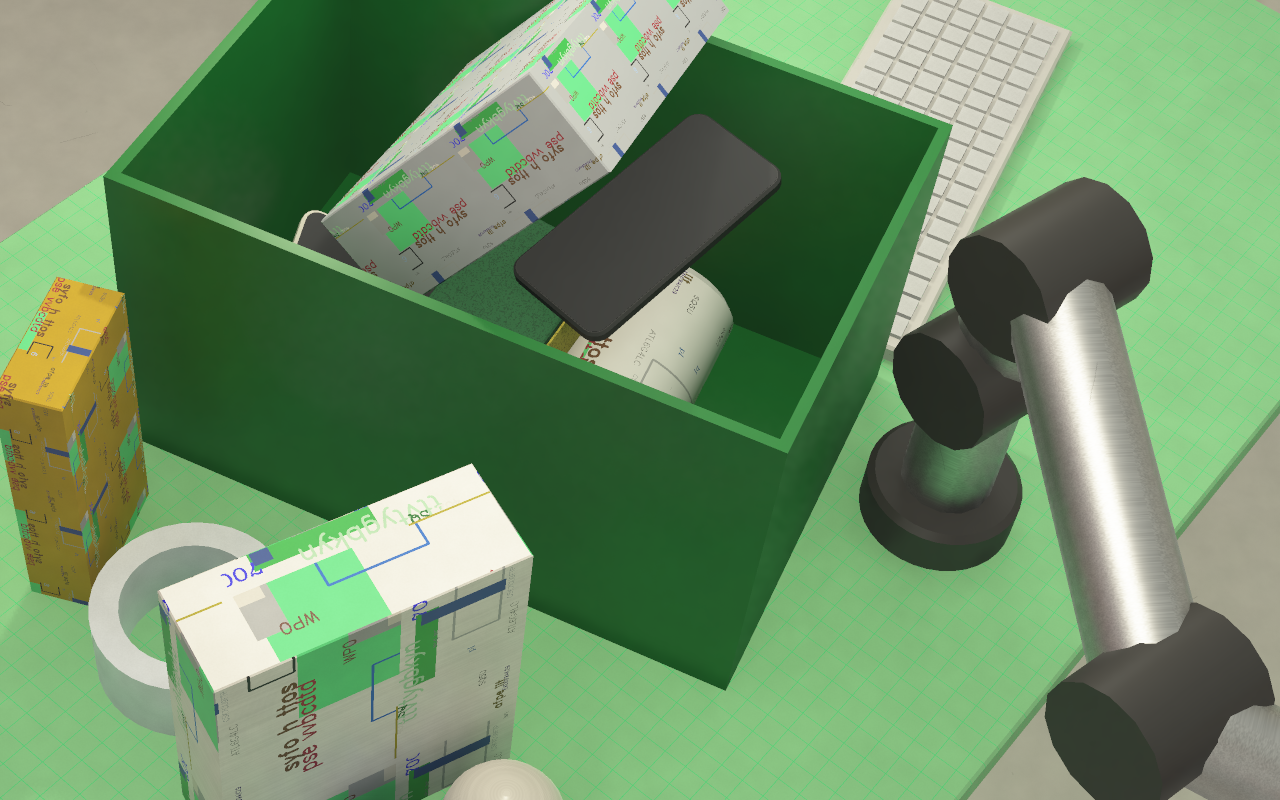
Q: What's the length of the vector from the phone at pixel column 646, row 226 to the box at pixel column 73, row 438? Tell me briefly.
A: Around 12.8 inches, point to point.
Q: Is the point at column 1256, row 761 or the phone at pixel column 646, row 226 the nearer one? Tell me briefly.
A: Going with the point at column 1256, row 761.
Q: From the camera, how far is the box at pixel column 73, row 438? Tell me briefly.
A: Estimated at 42.7 inches.
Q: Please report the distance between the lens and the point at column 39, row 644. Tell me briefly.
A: Maybe 46.3 inches.
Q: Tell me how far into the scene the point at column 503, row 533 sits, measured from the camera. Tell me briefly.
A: It's 40.1 inches away.
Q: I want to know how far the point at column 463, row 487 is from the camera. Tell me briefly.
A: 40.7 inches.
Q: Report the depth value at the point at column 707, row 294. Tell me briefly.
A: Roughly 47.8 inches from the viewpoint.
